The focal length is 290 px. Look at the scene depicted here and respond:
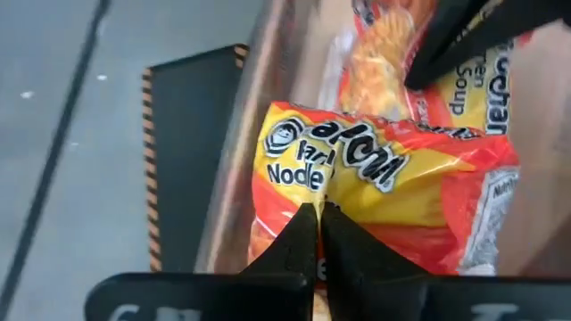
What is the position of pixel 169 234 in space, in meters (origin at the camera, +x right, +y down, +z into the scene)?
(-0.456, 0.275, 1.103)

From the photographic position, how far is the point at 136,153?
4.090 feet

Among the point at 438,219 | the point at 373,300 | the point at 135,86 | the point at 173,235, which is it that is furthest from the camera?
the point at 135,86

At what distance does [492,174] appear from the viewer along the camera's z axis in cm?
11.3

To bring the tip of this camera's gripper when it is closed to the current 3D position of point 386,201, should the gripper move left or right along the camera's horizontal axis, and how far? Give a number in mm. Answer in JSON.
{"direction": "right", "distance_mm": 28}

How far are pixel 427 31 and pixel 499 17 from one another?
3.6cm

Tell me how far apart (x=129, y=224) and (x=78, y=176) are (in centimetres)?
35.4

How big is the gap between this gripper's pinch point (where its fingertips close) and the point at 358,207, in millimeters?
17

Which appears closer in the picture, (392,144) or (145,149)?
(392,144)

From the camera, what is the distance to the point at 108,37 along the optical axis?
54.59 inches

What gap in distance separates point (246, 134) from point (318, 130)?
0.111 meters

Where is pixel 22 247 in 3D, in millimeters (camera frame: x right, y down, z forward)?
(-1181, 374, 1272)

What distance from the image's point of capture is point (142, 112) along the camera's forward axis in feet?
4.192

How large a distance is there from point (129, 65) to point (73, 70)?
312 mm

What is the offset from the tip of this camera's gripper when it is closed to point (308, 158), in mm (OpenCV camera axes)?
(-2, -21, 2)

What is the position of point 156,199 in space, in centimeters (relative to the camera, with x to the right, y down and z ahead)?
(-52.3, 14.3, 114.5)

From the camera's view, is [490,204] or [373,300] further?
[490,204]

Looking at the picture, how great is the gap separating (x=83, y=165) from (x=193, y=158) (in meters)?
0.573

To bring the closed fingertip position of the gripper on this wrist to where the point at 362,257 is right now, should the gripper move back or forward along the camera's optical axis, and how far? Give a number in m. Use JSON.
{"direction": "back", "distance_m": 0.044}

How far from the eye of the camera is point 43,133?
136.0cm

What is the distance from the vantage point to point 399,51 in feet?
0.605

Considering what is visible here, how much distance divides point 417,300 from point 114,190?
1.423m

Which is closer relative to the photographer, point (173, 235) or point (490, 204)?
point (490, 204)

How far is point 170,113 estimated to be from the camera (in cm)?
119.3

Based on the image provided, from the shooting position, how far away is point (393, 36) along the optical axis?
18.6cm

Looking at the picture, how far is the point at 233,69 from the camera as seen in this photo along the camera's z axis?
45.73 inches

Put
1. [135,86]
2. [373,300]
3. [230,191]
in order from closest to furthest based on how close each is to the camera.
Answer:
[373,300] < [230,191] < [135,86]
